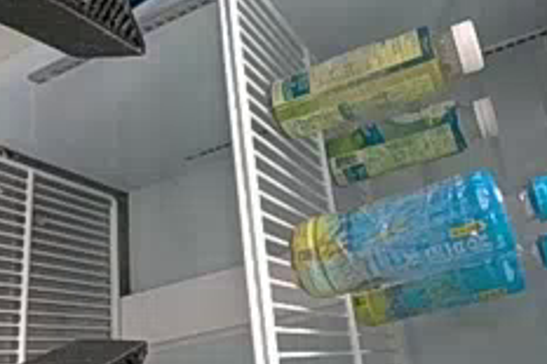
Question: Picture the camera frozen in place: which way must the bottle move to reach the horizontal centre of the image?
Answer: left

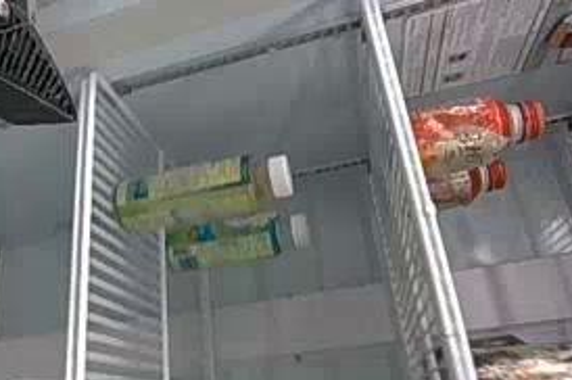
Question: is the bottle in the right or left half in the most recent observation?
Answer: left

